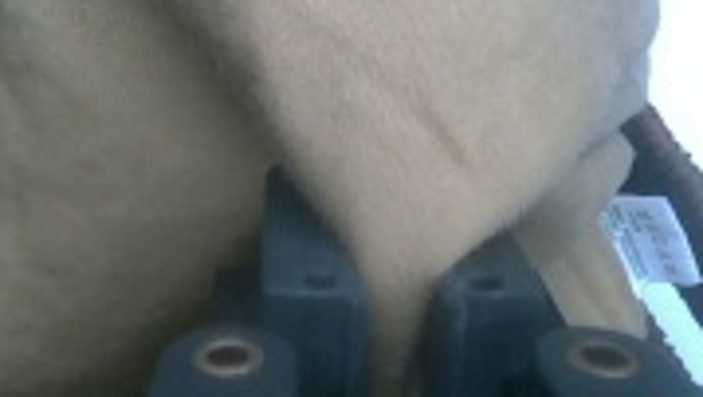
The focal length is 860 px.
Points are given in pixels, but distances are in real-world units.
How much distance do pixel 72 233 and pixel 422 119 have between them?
0.154 feet

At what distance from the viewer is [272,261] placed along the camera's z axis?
0.084 meters

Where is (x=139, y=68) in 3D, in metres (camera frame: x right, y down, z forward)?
(-0.025, -0.015, 0.097)

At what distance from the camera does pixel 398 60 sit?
9.0cm

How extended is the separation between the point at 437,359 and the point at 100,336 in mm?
52

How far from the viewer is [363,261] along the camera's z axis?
0.087 metres

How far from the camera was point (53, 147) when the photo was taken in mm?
100

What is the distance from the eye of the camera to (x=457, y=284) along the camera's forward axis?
0.271ft

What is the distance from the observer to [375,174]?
0.088 meters

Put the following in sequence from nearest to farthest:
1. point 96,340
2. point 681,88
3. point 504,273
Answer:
point 504,273, point 96,340, point 681,88

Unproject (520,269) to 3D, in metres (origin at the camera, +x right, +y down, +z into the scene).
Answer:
(0.016, 0.007, 0.086)

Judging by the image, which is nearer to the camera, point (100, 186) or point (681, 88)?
point (100, 186)

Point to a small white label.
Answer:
(649,241)

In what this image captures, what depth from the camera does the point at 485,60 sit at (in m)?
0.093

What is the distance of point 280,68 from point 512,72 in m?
0.026

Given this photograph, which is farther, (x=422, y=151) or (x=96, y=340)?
(x=96, y=340)

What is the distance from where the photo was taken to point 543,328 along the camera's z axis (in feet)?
0.270
